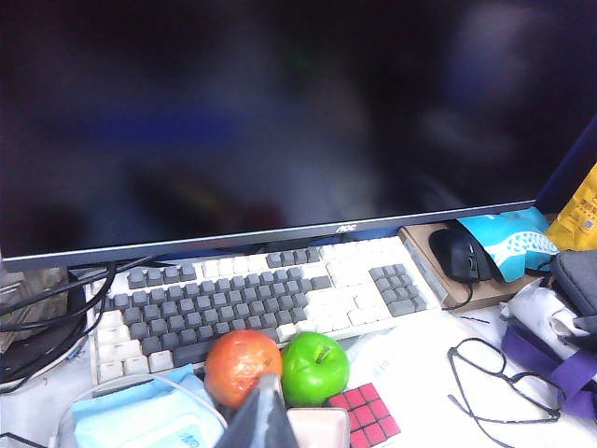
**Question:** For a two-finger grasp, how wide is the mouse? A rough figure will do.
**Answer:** ~3 inches

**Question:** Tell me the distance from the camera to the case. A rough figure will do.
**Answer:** ~15 inches

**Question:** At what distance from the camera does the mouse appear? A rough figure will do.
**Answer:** ~26 inches

